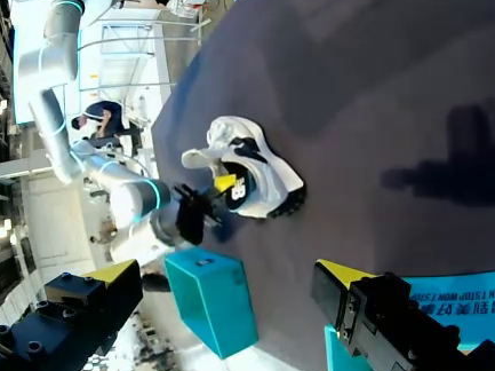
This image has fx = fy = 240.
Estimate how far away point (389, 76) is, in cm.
25.6
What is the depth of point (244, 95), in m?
0.538
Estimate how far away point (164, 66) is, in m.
3.001
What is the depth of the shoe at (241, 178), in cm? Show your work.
True size: about 13.4 cm
Endpoints: (223, 197), (270, 149)
Size in the image = sqrt((270 - 223)^2 + (197 - 149)^2) = 67 px
Depth = focal length * true size / size in the image = 240 * 13.4 / 67 = 48.0 cm
